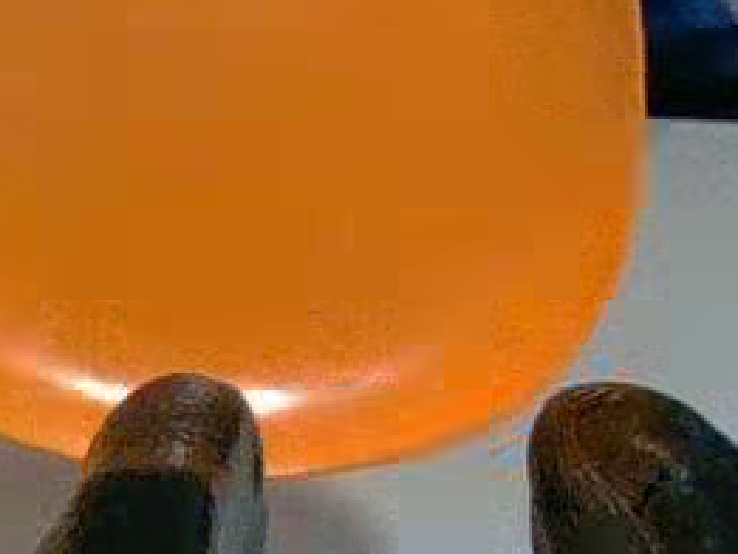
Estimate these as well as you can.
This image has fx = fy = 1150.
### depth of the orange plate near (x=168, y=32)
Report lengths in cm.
26.2cm

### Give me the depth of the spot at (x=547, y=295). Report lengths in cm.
28.0cm

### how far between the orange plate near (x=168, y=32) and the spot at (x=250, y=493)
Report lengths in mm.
191mm

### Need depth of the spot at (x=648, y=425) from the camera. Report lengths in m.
0.084m

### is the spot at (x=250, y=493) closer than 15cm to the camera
yes

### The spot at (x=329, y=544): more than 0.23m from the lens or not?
yes

